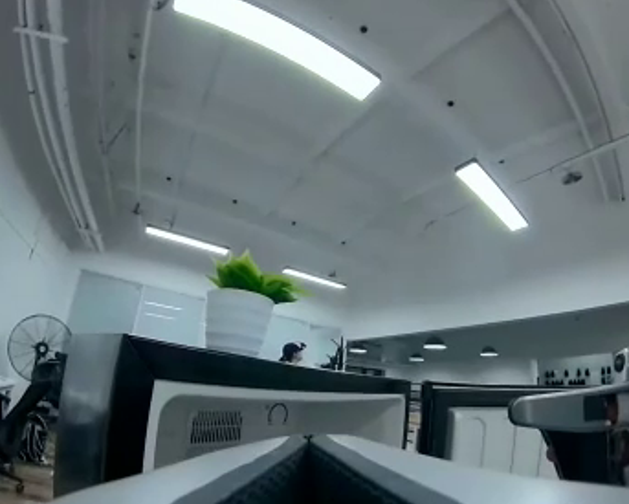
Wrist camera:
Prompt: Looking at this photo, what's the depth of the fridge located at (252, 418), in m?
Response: 0.387

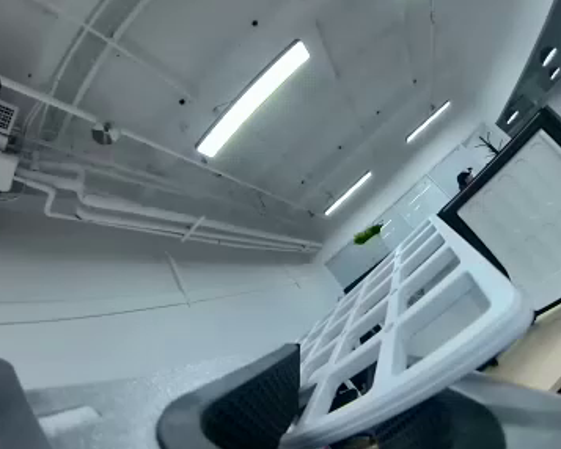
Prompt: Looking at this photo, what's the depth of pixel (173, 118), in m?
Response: 2.507

